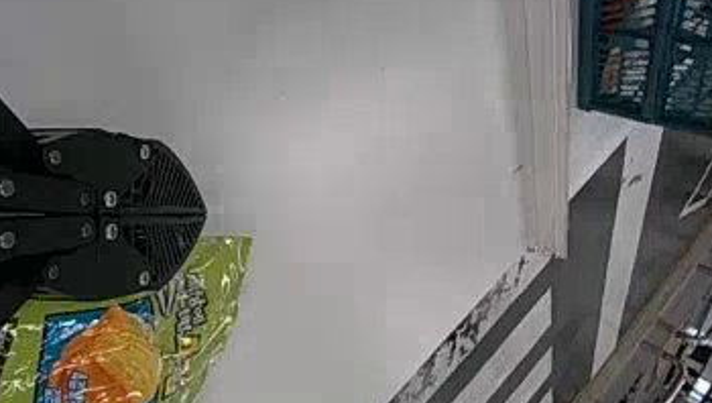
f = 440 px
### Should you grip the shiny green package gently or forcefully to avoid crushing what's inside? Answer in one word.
Gently

### Estimate depth: the spot seen at x=542, y=123. (Unit: centimeters) A rough figure will do. Say it as you would aloud.
Forty centimetres.

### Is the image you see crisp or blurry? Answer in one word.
Blurry

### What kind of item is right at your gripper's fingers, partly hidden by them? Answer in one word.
Bag

